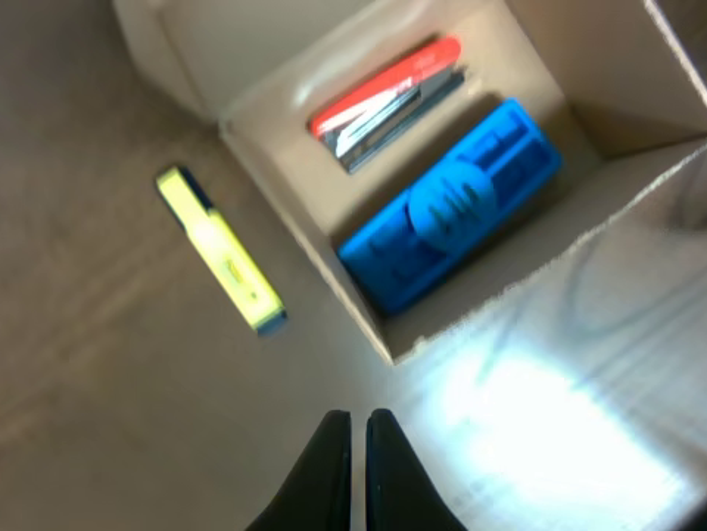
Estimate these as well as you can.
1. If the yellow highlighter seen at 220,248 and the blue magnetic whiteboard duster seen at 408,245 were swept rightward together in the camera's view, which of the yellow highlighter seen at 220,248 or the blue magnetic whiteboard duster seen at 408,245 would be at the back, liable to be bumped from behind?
The yellow highlighter.
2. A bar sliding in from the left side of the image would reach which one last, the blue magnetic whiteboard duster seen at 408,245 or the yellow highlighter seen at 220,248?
The blue magnetic whiteboard duster.
